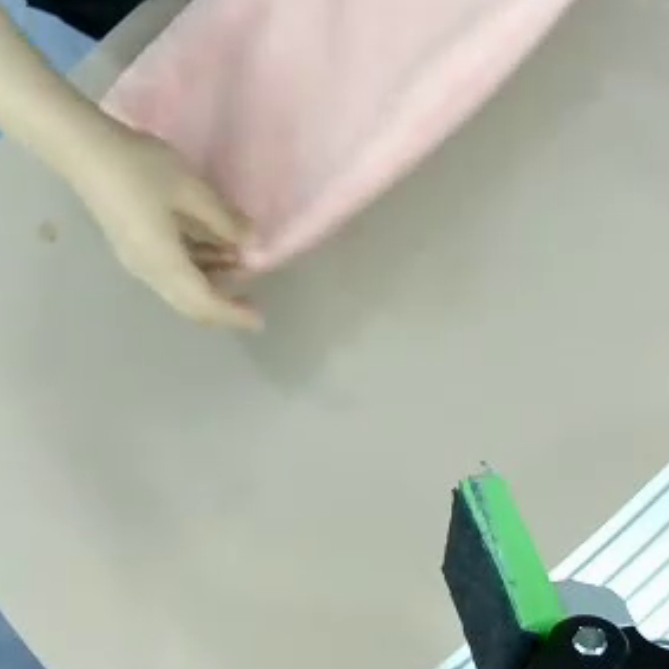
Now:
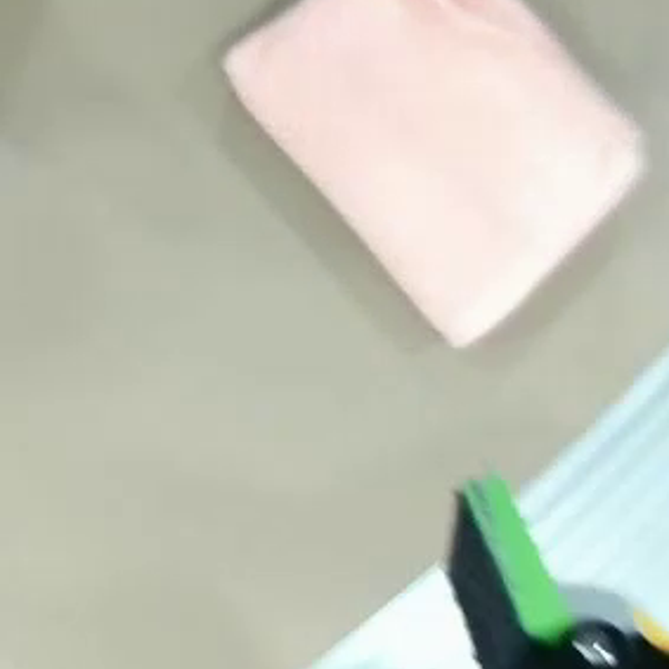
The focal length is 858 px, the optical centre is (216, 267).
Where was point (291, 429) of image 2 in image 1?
[434, 429]
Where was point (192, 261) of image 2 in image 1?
[342, 282]
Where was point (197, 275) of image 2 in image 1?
[346, 295]
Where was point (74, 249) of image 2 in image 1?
[238, 276]
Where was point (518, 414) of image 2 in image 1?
[641, 412]
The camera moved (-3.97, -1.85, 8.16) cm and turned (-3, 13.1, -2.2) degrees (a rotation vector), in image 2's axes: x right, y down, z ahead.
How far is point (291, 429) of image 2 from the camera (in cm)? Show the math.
Match in image 1: (434, 429)
Lens distortion: too large to triangulate
Depth ≈ 60.7 cm
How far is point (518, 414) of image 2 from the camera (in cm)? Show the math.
Match in image 1: (641, 412)
Lens distortion: too large to triangulate
Depth ≈ 61.0 cm
